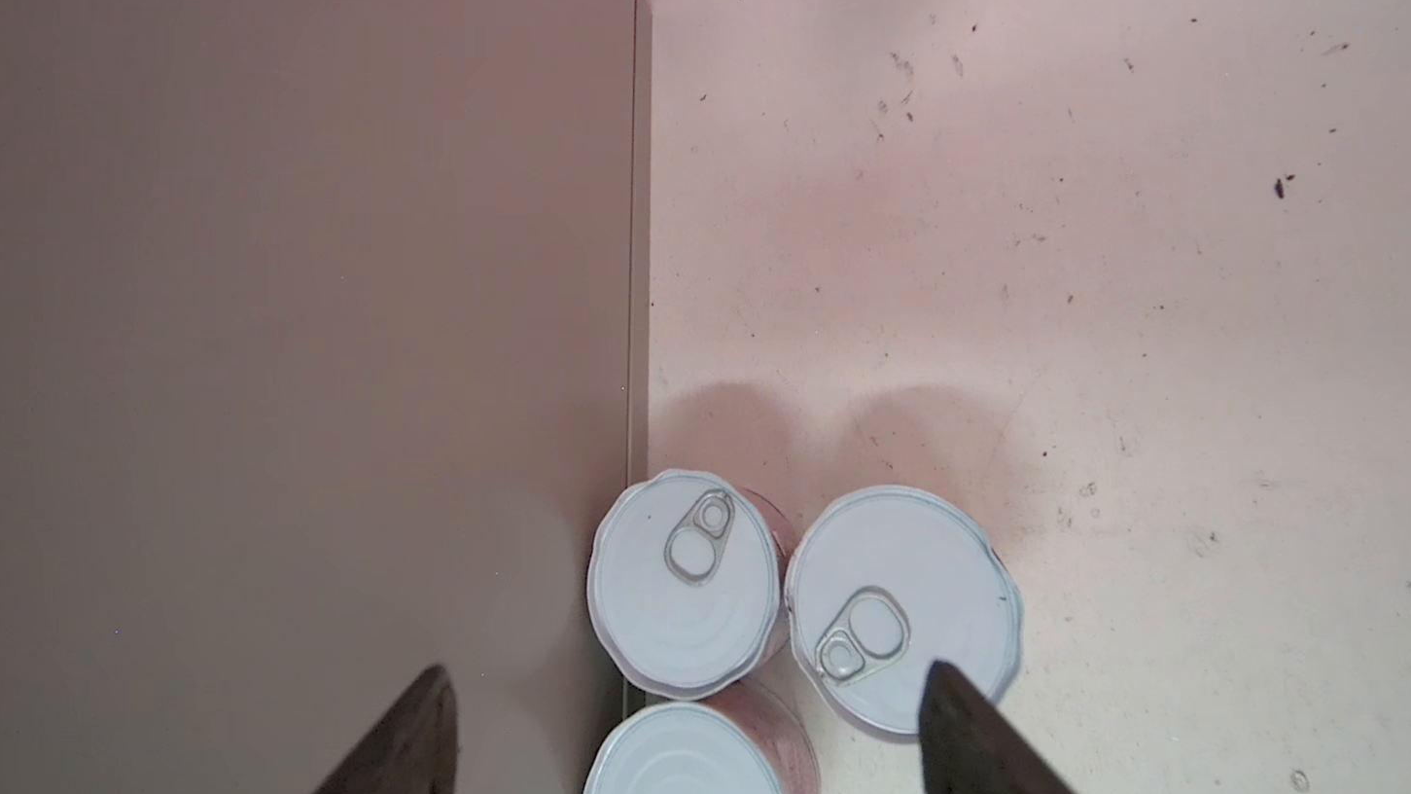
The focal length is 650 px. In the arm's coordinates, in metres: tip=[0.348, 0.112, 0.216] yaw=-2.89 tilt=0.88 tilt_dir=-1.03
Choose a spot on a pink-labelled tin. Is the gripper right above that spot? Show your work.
Pink-labelled tin: pixel (685, 583)
Going straight down, the gripper lands at: (810, 640)
Error right in the picture ~ -0.045 m
Error up in the picture ~ 0.018 m
Picture right, in the arm's axes = (cos(yaw), sin(yaw)) = (cos(-2.89), sin(-2.89)) = (-0.969, -0.249)
Picture up, in the arm's axes = (-sin(yaw), cos(yaw)) = (0.249, -0.969)
Move = error right * picture right + error up * picture up = -0.045 * (-0.969, -0.249) + 0.018 * (0.249, -0.969) = (0.048, -0.006) m
Target = tip + move = (0.348, 0.112) + (0.048, -0.006) = (0.396, 0.106) m
Length of the move = sqrt(0.048**2 + (-0.006)**2) = 0.048 m
Lined up (within 0.02 m)? 0.048 >= 0.02, so no
